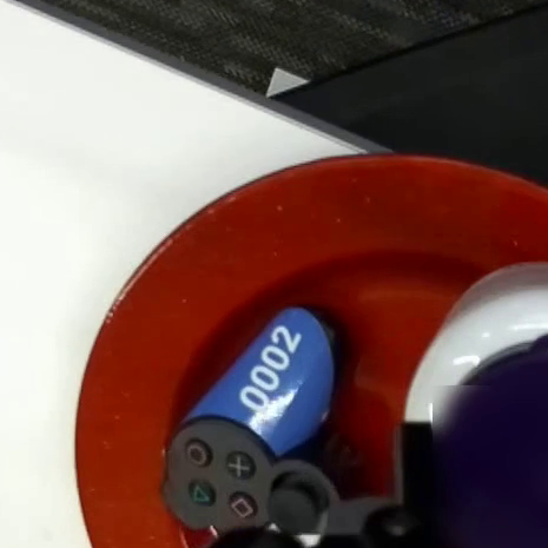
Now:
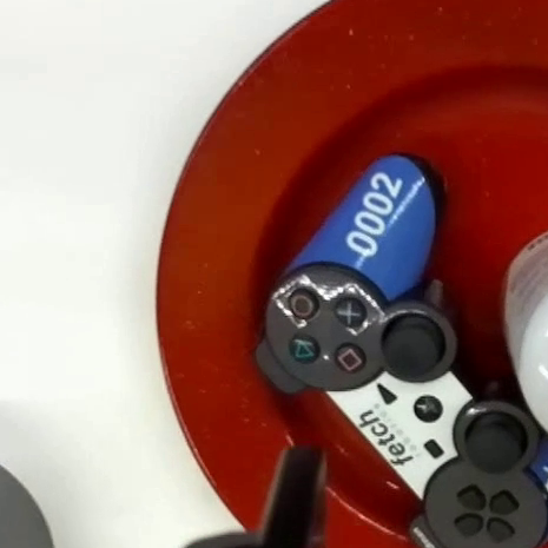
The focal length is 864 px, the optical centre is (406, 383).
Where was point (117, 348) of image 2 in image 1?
[13, 369]
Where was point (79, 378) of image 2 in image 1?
out of view
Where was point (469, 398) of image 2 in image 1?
out of view
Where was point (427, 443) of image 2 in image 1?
out of view
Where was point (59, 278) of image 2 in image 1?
out of view
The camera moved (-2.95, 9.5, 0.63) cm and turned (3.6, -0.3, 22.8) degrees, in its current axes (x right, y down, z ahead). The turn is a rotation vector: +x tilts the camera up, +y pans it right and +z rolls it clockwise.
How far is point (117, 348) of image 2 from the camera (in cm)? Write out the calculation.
In image 1: (13, 369)
Lens distortion: small
With the camera's turn undone = (13, 369) rotated by (-3.6, 0.3, -22.8) degrees = (52, 575)
Disparity in y = 575 - 348 = 227 px
Pixels from centre = 575 - 383 = 192 px
Depth = (focal length · move down - pixels from centre · move ahead) / disparity = (864 · 9.5 - 192 · 0.63) / 227 = (8208 - 120.96) / 227 = 8087.04 / 227 = 35.6 cm
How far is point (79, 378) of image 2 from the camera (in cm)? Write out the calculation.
In image 1: out of view, so can't triangulate
Depth by eye ≈ 36.0 cm
